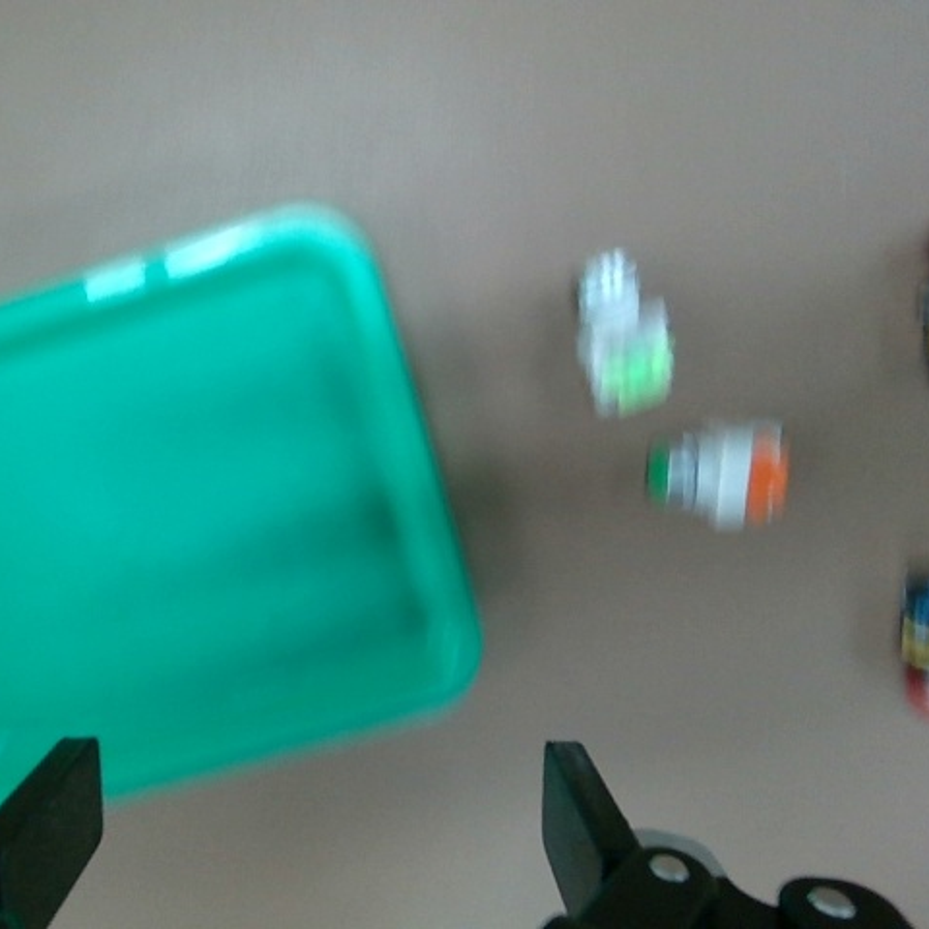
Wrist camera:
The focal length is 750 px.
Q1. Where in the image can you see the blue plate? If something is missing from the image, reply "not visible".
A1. not visible

